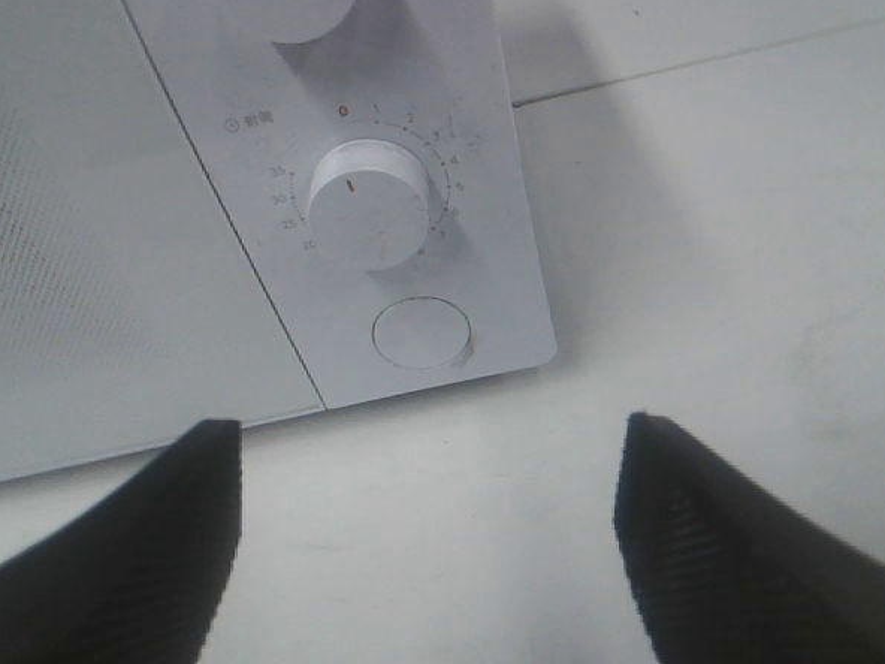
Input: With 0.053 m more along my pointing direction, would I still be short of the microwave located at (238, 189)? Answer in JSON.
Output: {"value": true}
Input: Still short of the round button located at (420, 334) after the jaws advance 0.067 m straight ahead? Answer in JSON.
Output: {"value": true}
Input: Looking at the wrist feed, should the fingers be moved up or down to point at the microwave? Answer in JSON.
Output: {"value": "up"}
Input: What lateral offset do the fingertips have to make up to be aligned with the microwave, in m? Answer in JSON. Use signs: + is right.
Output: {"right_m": -0.057}
